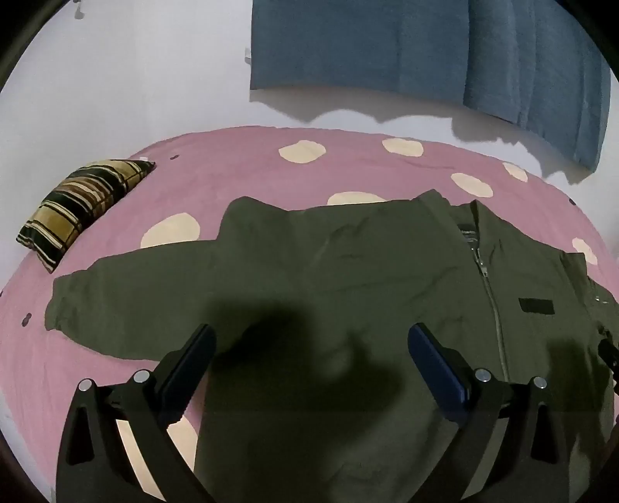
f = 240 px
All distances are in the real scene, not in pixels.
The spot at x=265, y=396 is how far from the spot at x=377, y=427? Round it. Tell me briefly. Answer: roughly 0.09 metres
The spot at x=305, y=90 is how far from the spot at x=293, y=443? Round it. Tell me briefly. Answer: roughly 0.88 metres
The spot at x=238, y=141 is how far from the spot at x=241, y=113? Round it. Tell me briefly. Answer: roughly 0.31 metres
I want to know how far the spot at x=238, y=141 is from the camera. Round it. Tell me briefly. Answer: That's 0.55 metres.
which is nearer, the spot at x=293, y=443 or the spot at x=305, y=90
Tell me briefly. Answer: The spot at x=293, y=443, by the look of it.
